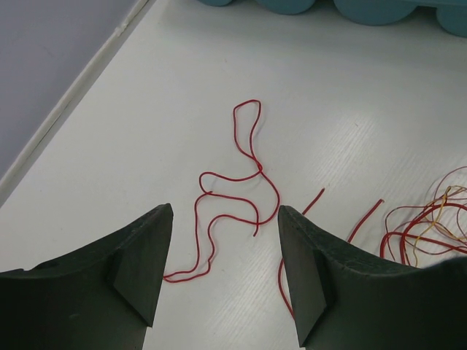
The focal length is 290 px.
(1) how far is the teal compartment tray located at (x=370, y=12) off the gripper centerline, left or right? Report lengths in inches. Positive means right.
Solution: 7.0
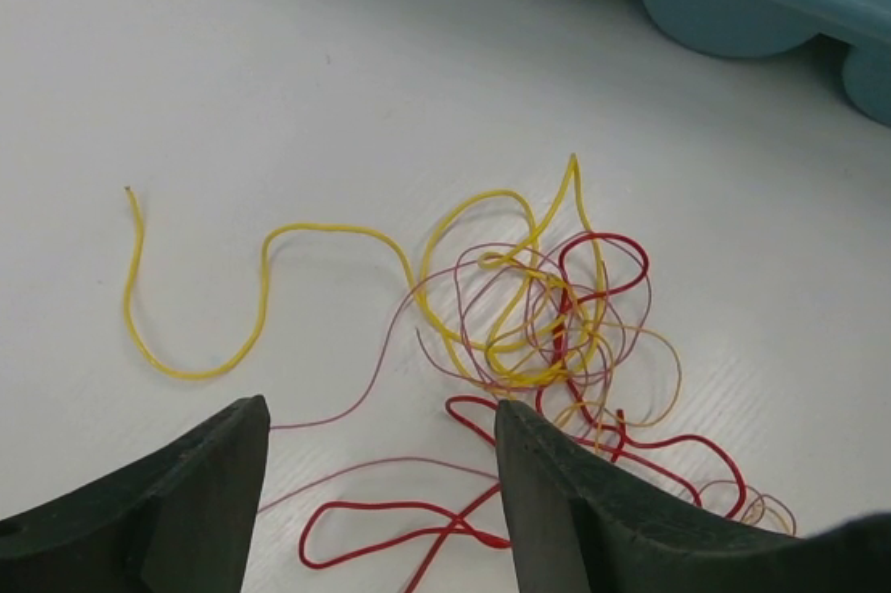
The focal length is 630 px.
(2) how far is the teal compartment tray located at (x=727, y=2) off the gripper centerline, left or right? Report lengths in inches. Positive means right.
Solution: 6.9
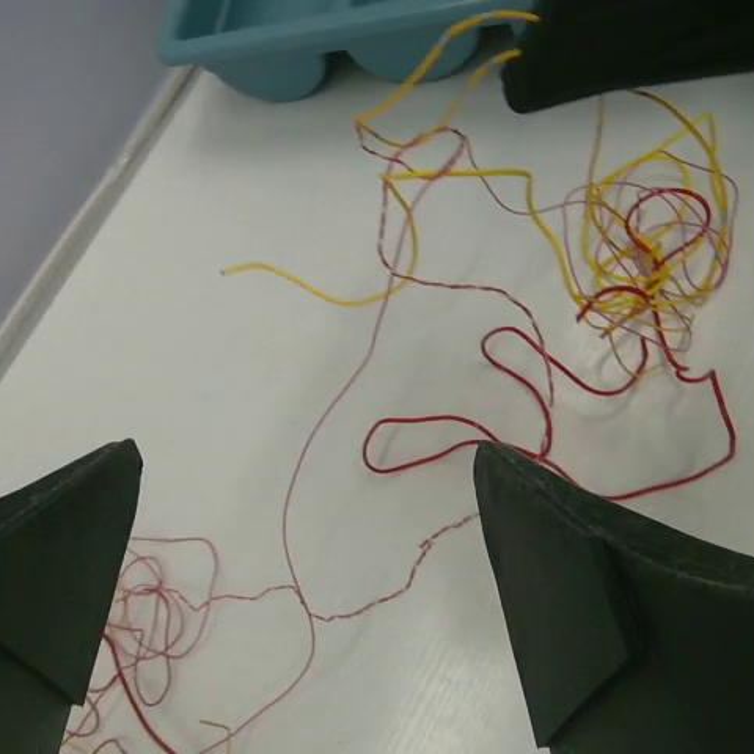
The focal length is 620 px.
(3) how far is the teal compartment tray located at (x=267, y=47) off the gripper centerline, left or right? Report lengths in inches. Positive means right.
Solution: -1.5
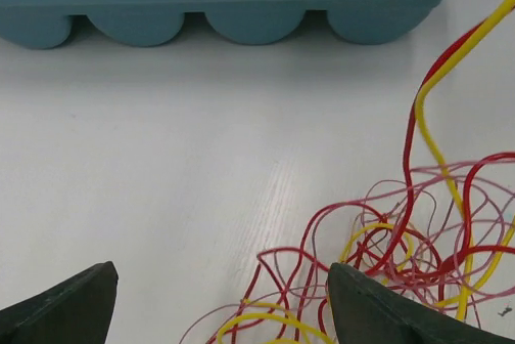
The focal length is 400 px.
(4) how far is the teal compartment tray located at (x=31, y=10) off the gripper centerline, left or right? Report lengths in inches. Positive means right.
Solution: -7.5
